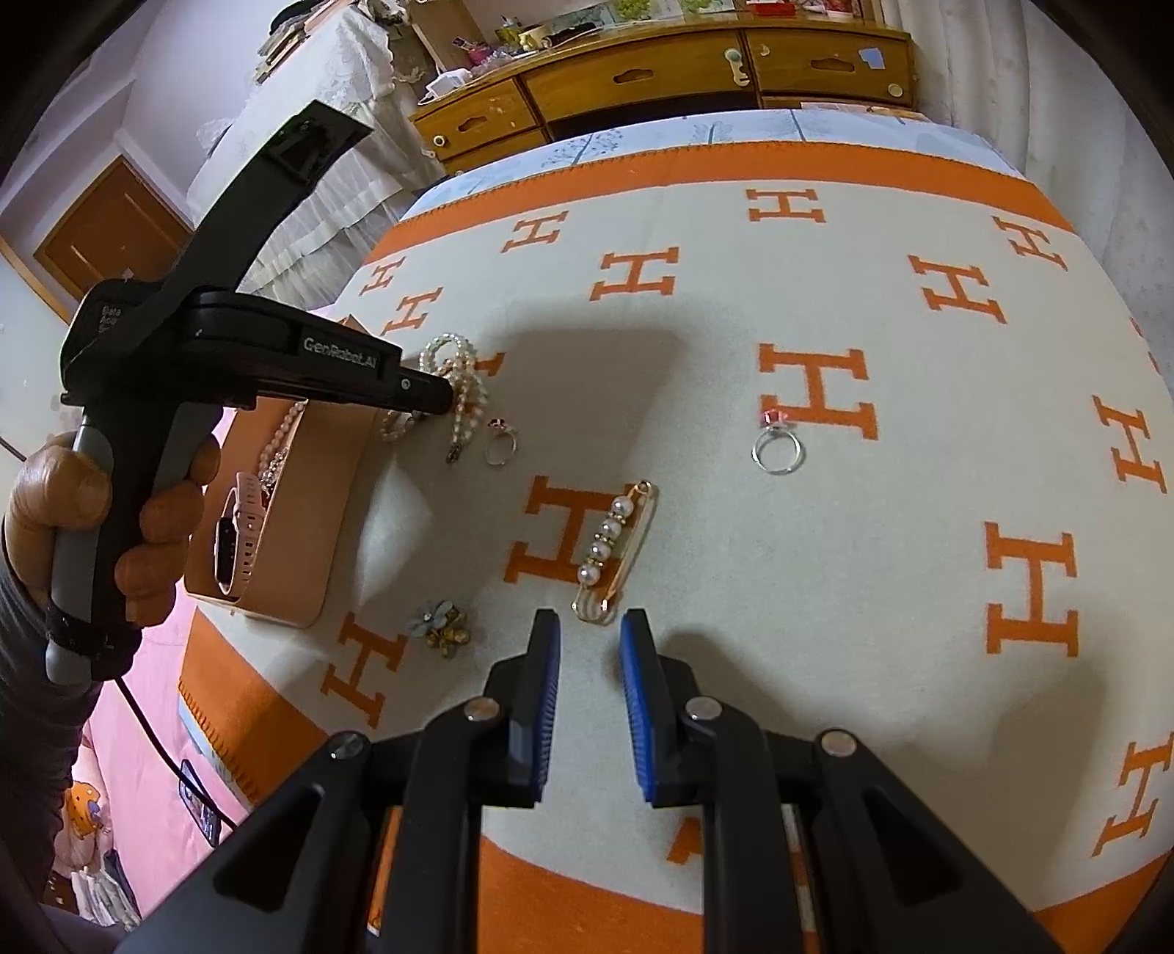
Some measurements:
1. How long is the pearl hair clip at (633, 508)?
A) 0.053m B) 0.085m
A
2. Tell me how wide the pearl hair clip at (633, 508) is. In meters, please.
0.016m
